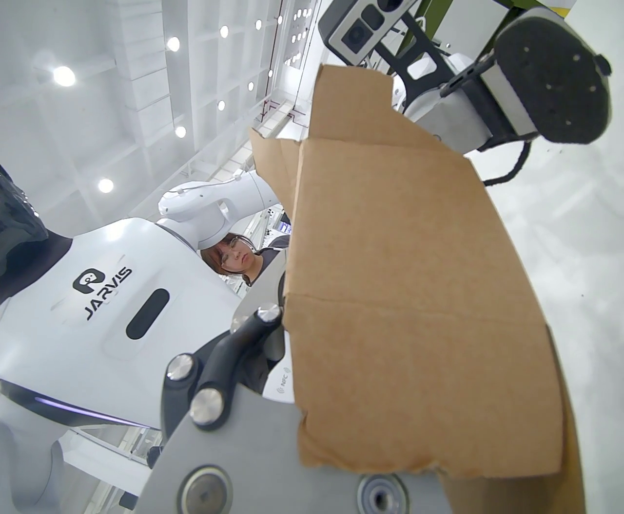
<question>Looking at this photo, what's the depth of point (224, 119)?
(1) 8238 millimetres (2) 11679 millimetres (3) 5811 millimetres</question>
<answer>(3)</answer>
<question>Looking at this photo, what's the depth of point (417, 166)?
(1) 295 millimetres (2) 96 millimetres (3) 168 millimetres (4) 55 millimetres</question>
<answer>(2)</answer>
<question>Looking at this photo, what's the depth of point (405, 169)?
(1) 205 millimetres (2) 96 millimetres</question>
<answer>(2)</answer>
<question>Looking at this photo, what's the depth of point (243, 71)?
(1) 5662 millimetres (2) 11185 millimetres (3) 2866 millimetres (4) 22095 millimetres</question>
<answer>(1)</answer>
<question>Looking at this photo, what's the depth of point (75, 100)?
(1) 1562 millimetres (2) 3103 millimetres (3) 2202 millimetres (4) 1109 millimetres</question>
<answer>(2)</answer>
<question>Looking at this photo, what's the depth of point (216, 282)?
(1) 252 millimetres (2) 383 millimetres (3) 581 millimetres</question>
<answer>(2)</answer>
